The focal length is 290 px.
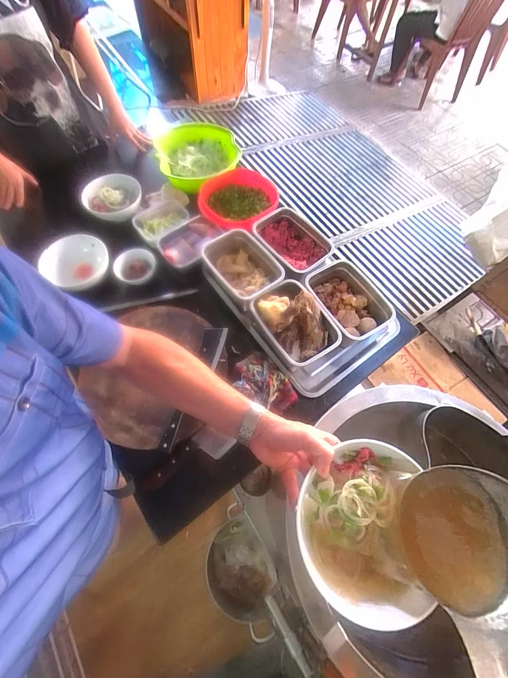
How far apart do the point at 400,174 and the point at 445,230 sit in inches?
27.42

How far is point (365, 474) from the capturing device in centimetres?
38.5

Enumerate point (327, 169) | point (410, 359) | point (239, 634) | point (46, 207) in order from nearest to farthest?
point (46, 207), point (239, 634), point (410, 359), point (327, 169)

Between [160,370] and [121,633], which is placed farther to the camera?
[121,633]

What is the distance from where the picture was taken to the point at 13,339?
0.759ft

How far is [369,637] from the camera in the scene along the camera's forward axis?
0.554 m

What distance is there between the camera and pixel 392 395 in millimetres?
599

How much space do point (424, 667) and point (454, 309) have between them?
155.7 centimetres

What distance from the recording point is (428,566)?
346 mm

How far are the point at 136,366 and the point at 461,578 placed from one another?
1.541ft

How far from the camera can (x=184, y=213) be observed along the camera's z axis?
875 mm

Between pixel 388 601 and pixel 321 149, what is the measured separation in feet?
8.412

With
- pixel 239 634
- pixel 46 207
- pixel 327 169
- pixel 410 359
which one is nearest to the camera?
pixel 46 207

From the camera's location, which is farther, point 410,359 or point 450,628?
point 410,359

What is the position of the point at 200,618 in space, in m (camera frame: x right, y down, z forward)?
(-0.189, 0.993, 1.029)

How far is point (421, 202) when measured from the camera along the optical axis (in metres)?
2.055

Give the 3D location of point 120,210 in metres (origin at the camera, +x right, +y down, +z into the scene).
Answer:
(-0.398, -0.385, 0.851)

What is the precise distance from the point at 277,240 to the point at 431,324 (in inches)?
44.41

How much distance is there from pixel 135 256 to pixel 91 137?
1.679 feet

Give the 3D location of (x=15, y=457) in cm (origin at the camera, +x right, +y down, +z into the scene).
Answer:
(-19.1, 9.5, 22.9)

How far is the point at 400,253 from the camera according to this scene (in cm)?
186.5

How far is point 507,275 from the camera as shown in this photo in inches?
48.00

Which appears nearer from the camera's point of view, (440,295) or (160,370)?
(160,370)
